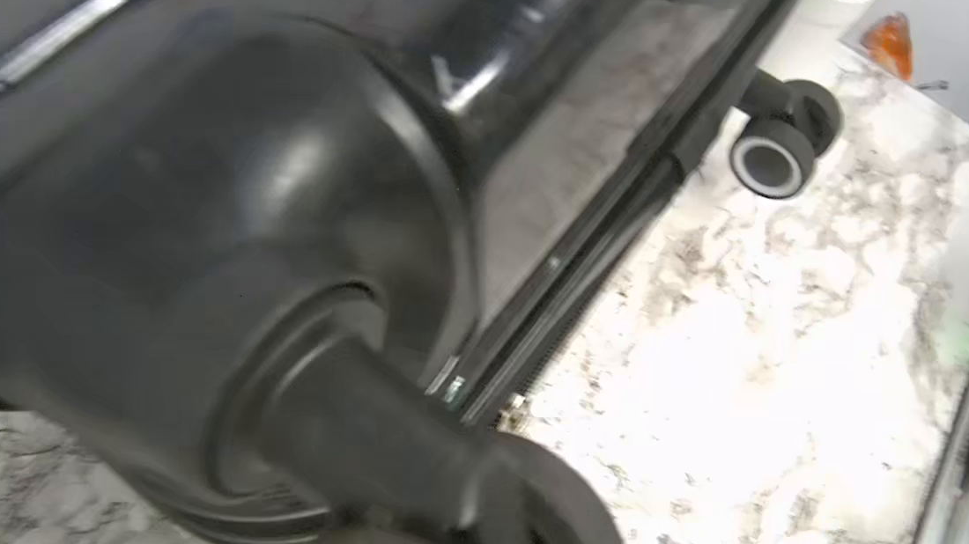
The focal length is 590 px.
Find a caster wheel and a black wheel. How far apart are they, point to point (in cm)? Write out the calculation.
Caster wheel: pixel (818, 118), depth ≈ 37.2 cm
Black wheel: pixel (772, 155), depth ≈ 37.4 cm
Offset in the image plane ≈ 3.6 cm
Depth offset = 37.4 - 37.2 = 0.2 cm
Straight-line distance = sqrt(offset in the image plane^2 + depth offset^2) = sqrt(3.6^2 + 0.2^2) = 3.6 cm
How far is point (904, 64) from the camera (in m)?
0.618
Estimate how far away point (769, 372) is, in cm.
39.5
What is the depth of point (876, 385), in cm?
40.6
